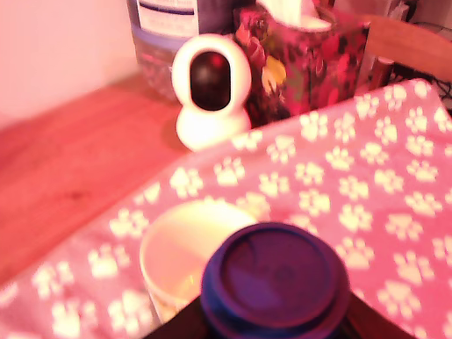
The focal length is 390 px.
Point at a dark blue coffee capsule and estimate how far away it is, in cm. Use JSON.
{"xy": [275, 287], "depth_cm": 8.4}
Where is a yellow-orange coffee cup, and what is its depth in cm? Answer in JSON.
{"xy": [163, 234], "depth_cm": 27.2}
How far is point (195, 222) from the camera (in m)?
0.286
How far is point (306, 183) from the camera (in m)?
0.415
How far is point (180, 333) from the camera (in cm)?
8.7
